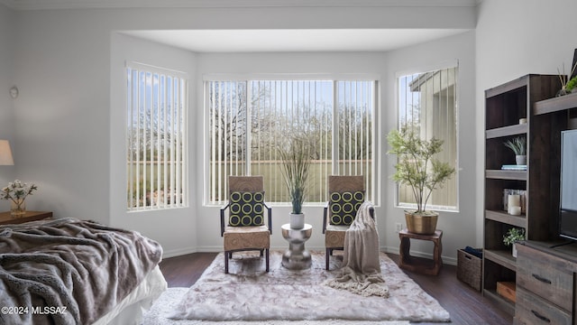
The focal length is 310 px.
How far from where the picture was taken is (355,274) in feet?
10.7

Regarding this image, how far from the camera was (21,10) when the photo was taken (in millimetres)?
3770

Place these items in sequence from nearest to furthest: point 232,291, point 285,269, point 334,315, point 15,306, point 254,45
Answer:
point 15,306
point 334,315
point 232,291
point 285,269
point 254,45

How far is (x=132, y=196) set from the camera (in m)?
4.00

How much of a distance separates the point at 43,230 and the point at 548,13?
14.2 feet

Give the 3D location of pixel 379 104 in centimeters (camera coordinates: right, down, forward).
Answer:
(130, -84, 447)

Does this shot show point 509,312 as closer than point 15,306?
No

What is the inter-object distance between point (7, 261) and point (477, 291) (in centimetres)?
367

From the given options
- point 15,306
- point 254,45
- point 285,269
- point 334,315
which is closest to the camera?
point 15,306

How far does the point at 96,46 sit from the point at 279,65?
2299 millimetres

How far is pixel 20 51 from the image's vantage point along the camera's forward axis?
378cm

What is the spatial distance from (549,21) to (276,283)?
11.2 ft

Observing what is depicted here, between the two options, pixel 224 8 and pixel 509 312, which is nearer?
pixel 509 312

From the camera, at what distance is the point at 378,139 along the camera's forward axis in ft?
14.7

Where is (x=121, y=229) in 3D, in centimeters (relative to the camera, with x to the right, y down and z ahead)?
(-133, 54, 248)

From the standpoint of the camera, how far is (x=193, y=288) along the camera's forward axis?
10.0 ft

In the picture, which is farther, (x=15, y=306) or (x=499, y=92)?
(x=499, y=92)

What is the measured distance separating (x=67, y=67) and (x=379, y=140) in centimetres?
412

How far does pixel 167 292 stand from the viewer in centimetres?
298

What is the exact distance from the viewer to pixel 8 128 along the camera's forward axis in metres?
3.74

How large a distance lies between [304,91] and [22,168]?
3703 millimetres

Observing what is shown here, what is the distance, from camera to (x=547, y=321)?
199 centimetres

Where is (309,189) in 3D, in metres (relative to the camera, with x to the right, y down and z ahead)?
(0.31, 0.39, 4.54)
